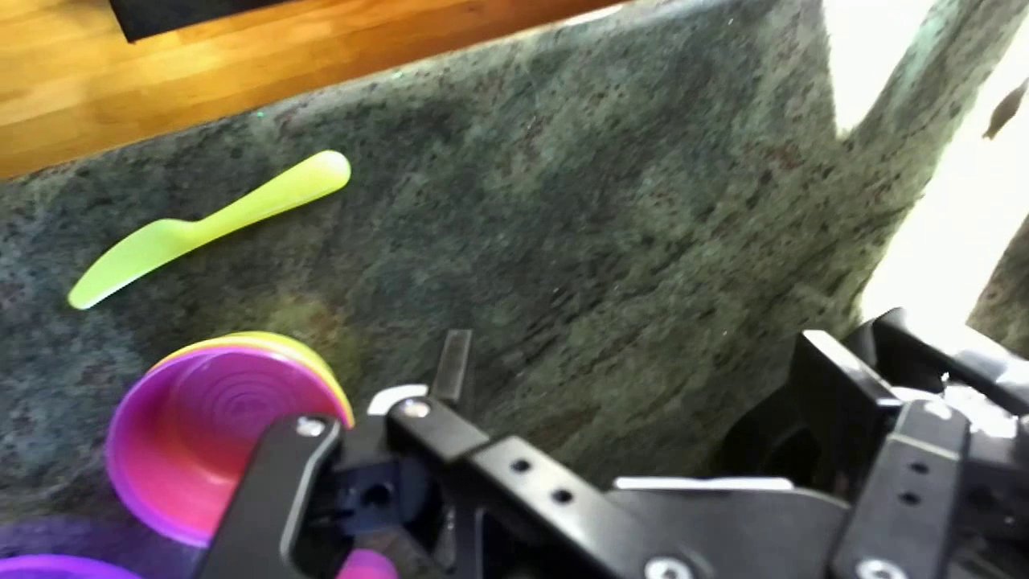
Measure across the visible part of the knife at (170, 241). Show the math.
Physical size ≈ 16.9 cm
Edge pixels: (72, 288), (347, 158)
Size in the image = √((347 - 72)² + (288 - 158)²) = 304 px
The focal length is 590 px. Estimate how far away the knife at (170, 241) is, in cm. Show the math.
Distance = focal length × physical size / size in the image = 590 × 16.9 / 304 = 32.8 cm
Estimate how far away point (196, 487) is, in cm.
34.6
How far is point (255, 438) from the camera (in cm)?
36.0
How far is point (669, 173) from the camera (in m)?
0.389
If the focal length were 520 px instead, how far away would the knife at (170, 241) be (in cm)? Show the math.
Distance = focal length × physical size / size in the image = 520 × 16.9 / 304 = 28.9 cm
